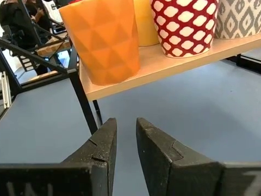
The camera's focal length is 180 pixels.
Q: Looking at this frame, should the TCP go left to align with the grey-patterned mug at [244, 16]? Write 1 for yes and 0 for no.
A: 0
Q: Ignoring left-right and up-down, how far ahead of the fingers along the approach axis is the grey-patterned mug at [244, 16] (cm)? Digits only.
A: 15
